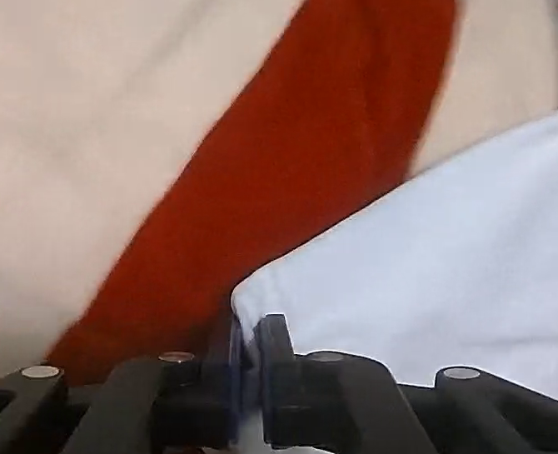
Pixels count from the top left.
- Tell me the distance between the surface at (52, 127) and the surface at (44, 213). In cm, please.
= 3.1
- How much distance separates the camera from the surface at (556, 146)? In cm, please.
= 28.6
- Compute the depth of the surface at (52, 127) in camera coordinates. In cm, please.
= 19.4
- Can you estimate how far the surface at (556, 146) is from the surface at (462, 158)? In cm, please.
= 7.2
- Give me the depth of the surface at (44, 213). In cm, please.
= 18.3
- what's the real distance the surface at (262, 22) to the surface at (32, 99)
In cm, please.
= 11.1
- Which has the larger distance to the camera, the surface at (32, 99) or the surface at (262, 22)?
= surface at (262, 22)
